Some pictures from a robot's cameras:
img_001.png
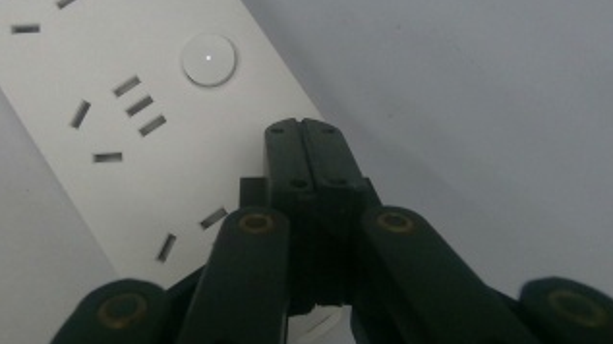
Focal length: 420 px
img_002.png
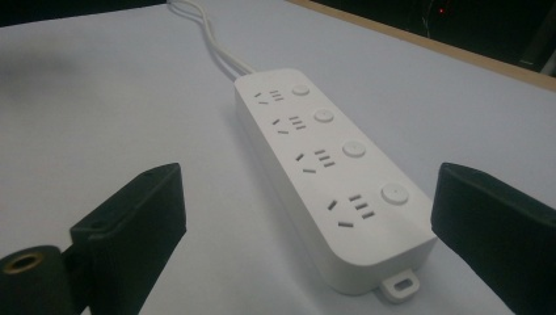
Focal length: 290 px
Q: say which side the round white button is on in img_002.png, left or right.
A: Right
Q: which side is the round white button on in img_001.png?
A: Left
